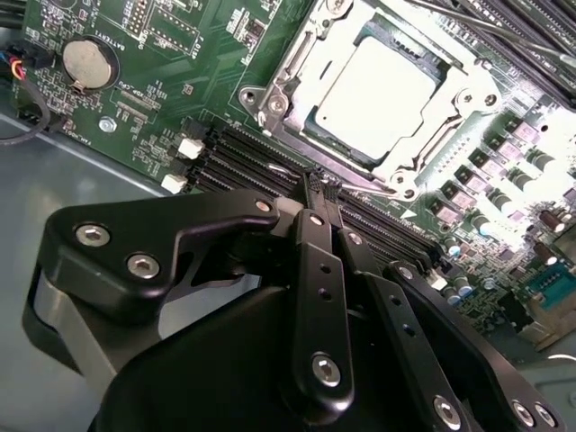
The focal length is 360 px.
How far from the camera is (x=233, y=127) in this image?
0.556 ft

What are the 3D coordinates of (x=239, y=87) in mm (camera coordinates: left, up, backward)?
(21, 56, -160)

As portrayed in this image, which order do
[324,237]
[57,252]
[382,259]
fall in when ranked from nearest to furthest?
[57,252] → [324,237] → [382,259]

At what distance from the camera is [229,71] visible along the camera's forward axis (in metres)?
0.156

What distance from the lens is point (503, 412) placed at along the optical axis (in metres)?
0.076

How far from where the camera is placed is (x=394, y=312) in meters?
0.089

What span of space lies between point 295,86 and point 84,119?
102mm

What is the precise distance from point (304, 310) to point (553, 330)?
198 mm

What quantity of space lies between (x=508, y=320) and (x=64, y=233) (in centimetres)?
23.8

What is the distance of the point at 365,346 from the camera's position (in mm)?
85

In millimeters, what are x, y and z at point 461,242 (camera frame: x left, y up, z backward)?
(-98, -16, -199)

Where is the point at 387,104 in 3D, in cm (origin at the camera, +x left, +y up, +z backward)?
(-4.4, 4.7, -15.5)

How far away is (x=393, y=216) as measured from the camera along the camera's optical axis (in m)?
0.193

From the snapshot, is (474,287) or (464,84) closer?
(464,84)

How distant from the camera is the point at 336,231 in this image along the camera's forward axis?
0.130m

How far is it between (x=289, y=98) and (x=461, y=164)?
3.61 inches

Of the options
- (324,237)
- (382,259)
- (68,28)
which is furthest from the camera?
(382,259)

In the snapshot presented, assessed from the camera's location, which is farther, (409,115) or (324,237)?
(409,115)

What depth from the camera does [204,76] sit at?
15.8cm

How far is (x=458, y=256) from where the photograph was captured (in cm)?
20.5

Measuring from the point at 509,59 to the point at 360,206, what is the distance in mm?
91

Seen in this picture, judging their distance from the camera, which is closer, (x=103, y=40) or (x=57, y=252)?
(x=57, y=252)

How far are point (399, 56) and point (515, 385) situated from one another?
4.81 inches
